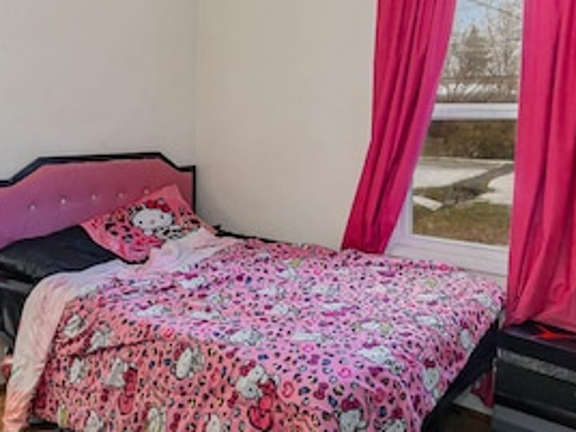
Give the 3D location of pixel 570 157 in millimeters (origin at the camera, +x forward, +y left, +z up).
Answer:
(2526, -1198, 256)

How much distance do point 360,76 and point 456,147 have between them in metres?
0.64

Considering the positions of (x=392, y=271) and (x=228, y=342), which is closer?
(x=228, y=342)

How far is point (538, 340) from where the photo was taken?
247 cm

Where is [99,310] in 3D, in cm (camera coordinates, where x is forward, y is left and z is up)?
(234, 73, -35)

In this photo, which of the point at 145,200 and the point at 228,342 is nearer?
the point at 228,342

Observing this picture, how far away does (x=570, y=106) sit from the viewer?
251 centimetres

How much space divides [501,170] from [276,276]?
122 cm

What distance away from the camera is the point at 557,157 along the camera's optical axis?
2539 millimetres

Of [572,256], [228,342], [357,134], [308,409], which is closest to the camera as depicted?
[308,409]

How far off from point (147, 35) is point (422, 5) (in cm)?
169

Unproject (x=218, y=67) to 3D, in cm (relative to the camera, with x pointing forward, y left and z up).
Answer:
(383, 46, 99)

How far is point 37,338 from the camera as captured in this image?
2544 mm

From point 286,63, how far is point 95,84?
1.12 meters

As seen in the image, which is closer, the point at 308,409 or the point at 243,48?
the point at 308,409

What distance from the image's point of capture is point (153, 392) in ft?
6.91

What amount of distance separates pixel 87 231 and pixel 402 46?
6.12 ft

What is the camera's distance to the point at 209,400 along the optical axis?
1.95m

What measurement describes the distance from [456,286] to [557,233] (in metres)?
0.49

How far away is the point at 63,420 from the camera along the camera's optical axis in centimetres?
244

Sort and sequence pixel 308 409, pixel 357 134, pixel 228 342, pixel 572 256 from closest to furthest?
pixel 308 409 → pixel 228 342 → pixel 572 256 → pixel 357 134

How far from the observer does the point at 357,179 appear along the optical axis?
3.28m

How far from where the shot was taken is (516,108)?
2806 mm
